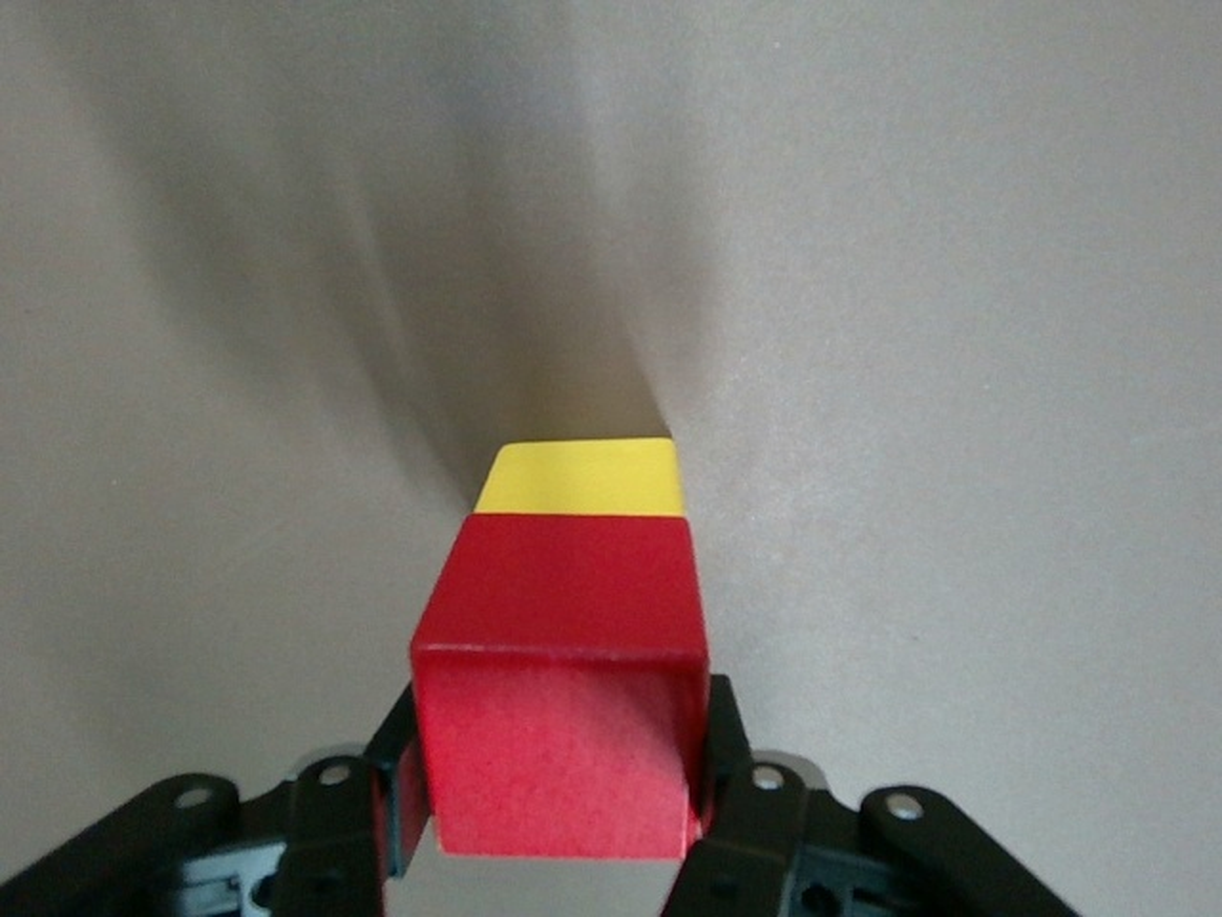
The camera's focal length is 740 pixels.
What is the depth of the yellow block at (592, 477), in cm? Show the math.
Physical size ≈ 4.7 cm
Edge pixels: (487, 477), (680, 477)
Apparent size = 680 − 487 = 193 px
Depth = focal length × physical size / apparent size = 740 × 4.7 / 193 = 18.0 cm
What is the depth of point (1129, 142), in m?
0.171
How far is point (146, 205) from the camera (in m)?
0.181
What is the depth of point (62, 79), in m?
0.170
